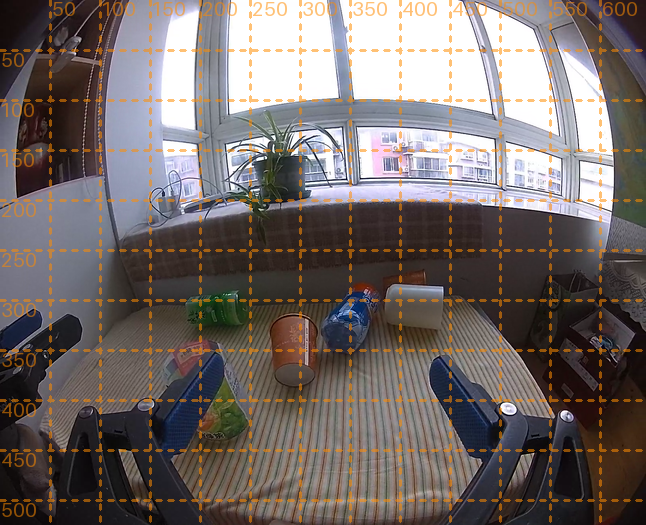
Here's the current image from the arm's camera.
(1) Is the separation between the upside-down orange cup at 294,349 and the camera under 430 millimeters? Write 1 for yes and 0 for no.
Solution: 1
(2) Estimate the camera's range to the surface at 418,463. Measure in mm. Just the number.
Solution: 189
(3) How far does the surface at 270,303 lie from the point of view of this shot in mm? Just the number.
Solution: 571
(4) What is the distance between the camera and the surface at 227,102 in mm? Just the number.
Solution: 987
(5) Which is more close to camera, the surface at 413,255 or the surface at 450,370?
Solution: surface at 450,370
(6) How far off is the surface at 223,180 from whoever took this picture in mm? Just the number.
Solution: 1178
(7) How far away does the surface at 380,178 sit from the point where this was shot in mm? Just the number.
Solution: 1202
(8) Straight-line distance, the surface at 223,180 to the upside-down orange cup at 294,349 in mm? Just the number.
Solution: 1183
